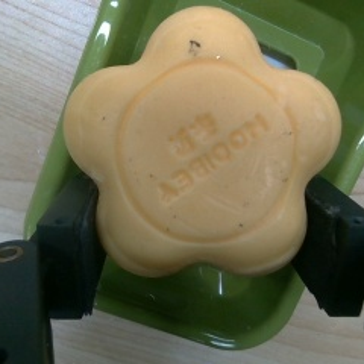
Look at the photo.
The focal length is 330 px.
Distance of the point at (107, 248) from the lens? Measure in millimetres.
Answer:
approx. 81 millimetres
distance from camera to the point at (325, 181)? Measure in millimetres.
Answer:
approx. 105 millimetres
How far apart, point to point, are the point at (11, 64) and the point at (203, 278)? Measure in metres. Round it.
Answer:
approx. 0.11 metres
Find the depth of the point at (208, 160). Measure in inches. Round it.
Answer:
approx. 3 inches
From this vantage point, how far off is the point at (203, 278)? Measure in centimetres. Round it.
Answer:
approx. 13 centimetres
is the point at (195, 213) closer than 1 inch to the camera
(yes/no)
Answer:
no
